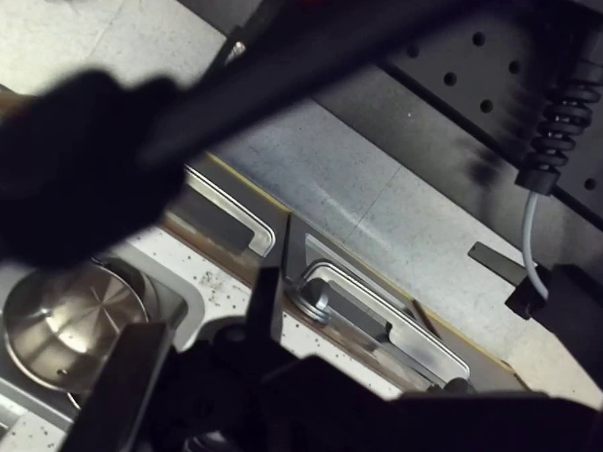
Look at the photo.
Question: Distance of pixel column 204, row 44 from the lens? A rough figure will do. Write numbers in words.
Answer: One thousand thirty-four millimetres.

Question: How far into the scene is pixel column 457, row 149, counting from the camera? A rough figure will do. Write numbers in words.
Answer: Two hundred ninety-seven millimetres.

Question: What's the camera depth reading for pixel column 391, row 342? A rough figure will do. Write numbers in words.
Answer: Five hundred ninety-two millimetres.

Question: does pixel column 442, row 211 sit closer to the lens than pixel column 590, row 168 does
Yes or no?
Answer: No.

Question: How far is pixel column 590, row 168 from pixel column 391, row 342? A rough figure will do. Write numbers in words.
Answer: Three hundred sixty-one millimetres.

